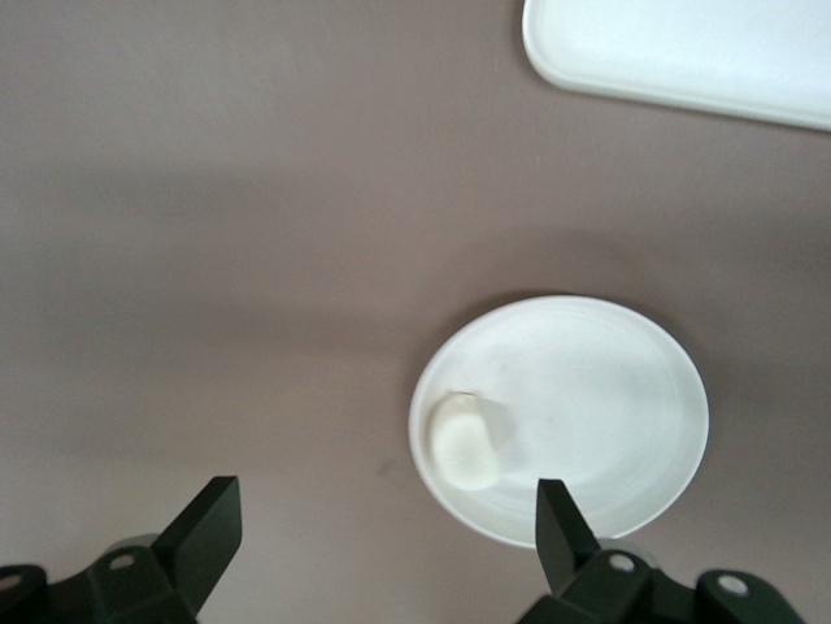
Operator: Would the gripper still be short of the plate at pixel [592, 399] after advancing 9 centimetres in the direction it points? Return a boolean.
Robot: True
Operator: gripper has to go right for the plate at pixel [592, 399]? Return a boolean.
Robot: True
